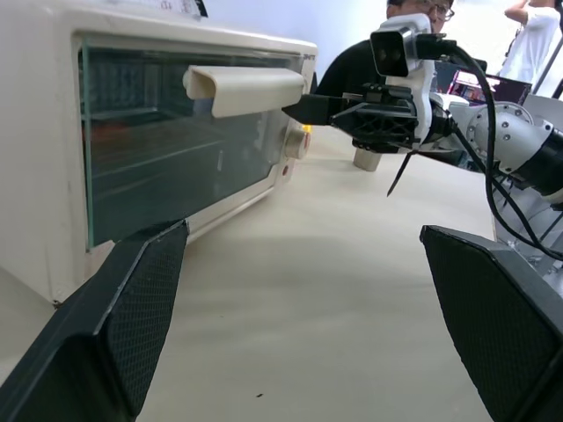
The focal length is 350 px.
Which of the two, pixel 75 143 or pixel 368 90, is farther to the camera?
pixel 368 90

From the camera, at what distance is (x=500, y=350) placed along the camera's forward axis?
6.8 cm

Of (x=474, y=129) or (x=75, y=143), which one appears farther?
(x=474, y=129)

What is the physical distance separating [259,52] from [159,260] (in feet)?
0.750

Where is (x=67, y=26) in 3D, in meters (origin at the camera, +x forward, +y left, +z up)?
(0.141, 0.088, 0.077)

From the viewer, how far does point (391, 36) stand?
11.00 inches

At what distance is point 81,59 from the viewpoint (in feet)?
0.497

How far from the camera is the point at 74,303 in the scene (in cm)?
6.1

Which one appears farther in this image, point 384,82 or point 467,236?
point 384,82

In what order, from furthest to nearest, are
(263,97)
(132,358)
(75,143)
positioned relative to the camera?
1. (263,97)
2. (75,143)
3. (132,358)

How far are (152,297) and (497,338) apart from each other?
7.2 centimetres

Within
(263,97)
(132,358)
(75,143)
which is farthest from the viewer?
(263,97)

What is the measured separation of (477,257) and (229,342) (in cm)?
21.2

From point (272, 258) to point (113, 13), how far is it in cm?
24.3

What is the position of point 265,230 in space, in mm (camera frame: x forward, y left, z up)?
(383, 18, -21)

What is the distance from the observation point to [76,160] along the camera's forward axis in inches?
6.71

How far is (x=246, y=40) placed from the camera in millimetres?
242

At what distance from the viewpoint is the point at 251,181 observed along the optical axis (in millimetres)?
373

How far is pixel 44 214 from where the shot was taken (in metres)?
0.188

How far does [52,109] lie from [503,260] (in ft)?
0.591

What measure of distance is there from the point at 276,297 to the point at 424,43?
0.244 m

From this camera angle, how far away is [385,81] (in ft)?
1.014

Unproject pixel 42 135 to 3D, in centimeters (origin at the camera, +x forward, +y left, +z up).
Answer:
(16.3, 11.4, 3.6)
